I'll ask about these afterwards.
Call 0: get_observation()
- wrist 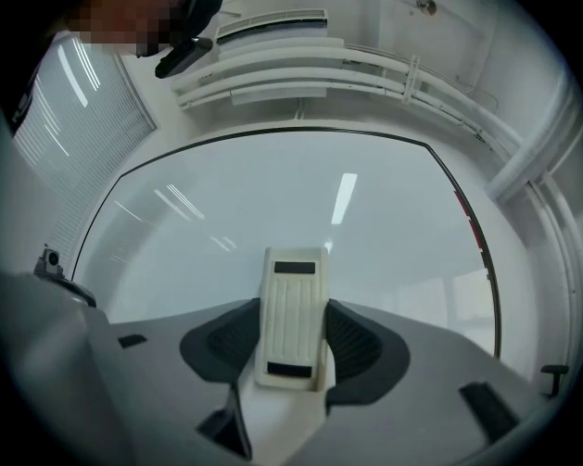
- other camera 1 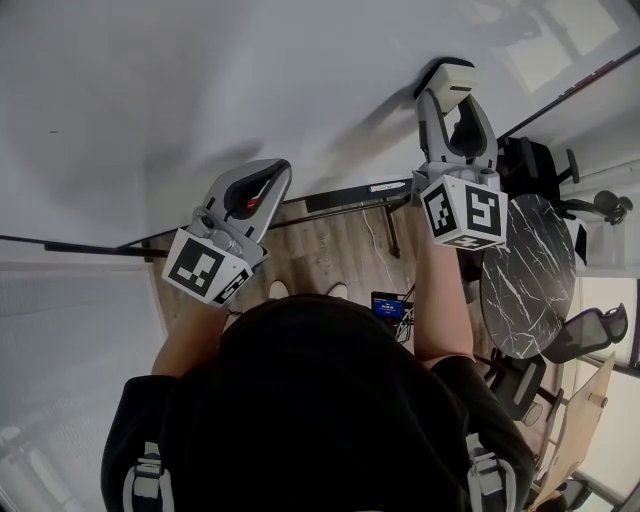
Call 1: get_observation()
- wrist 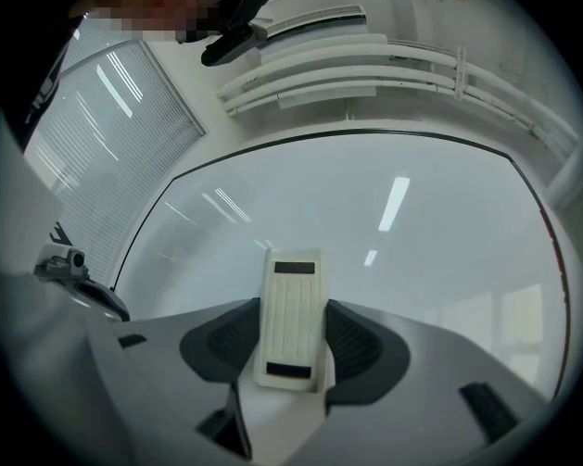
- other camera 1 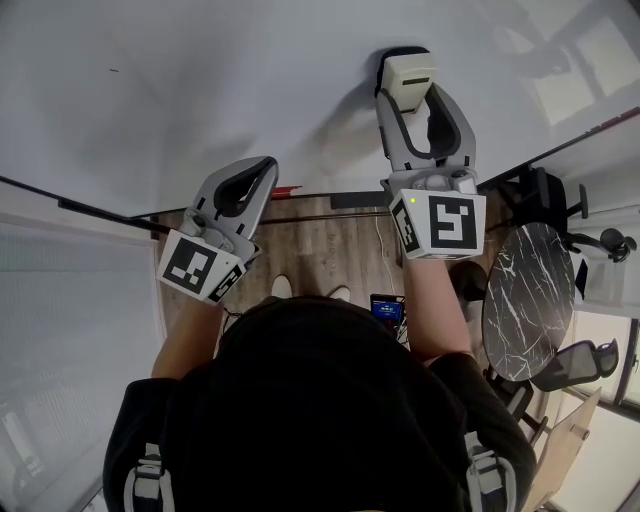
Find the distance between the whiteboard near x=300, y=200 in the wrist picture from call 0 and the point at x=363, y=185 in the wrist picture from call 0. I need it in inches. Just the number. 3.9
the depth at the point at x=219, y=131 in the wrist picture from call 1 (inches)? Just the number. 43.2
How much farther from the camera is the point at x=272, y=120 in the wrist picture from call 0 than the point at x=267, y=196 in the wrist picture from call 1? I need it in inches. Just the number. 32.7
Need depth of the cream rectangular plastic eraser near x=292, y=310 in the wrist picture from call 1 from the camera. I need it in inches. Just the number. 3.7
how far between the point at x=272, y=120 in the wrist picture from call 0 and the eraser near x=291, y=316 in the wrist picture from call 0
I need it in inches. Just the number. 56.7
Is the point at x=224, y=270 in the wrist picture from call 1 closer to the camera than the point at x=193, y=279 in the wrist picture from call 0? no
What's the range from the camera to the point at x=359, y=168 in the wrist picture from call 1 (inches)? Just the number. 7.4
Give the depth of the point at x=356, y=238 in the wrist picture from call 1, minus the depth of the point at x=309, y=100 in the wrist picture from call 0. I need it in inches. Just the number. -40.5
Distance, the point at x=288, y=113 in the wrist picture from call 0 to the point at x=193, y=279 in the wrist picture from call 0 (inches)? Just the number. 61.9
